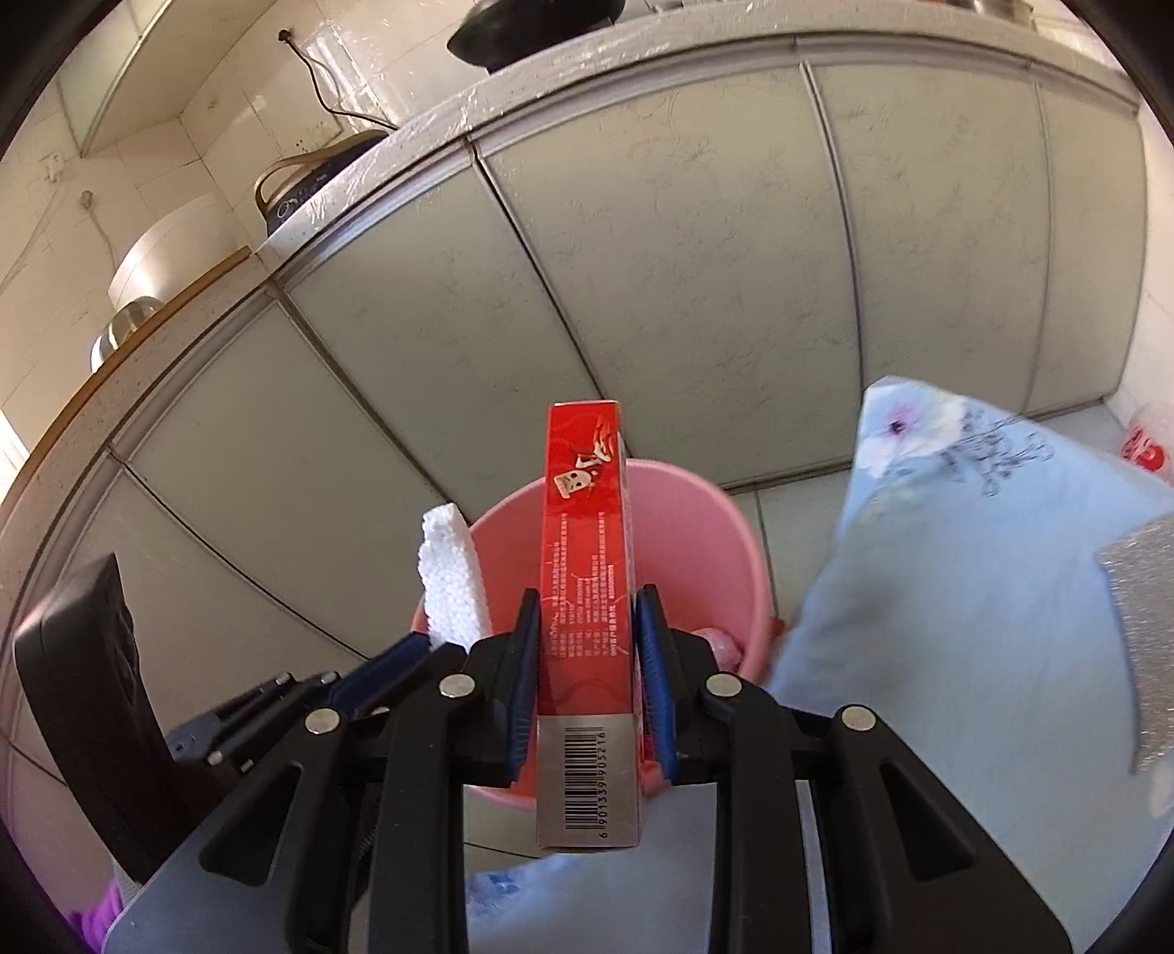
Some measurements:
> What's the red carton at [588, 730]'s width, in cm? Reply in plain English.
The width across the red carton at [588, 730] works out to 2.3 centimeters.
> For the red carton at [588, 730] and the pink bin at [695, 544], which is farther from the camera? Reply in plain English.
Ranking the red carton at [588, 730] and the pink bin at [695, 544] by depth, the farther comes out as the pink bin.
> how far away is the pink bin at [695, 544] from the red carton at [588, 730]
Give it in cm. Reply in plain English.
The pink bin at [695, 544] lies at a distance from the red carton at [588, 730] of about 22.4 centimeters.
